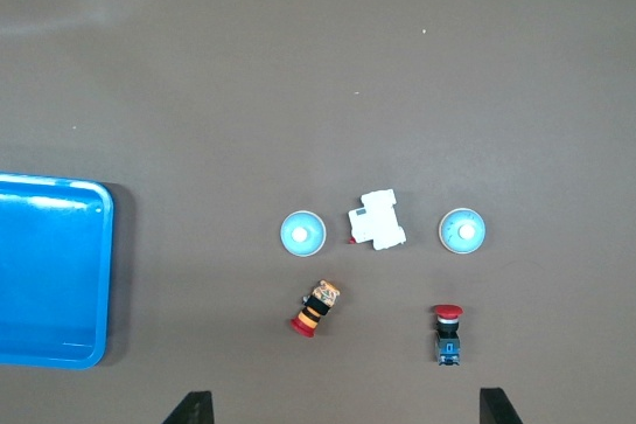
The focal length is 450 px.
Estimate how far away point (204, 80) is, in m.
0.637
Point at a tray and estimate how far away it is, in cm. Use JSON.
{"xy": [53, 272], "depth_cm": 64.4}
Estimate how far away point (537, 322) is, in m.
0.653
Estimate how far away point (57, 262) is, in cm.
64.4
